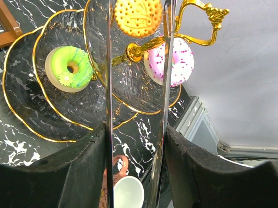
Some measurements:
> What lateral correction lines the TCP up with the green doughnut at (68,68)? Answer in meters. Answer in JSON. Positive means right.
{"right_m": -0.094}
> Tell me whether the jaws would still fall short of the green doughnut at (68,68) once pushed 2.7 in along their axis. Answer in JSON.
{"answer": true}
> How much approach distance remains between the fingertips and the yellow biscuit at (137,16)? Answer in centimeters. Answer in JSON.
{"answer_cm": 6.5}
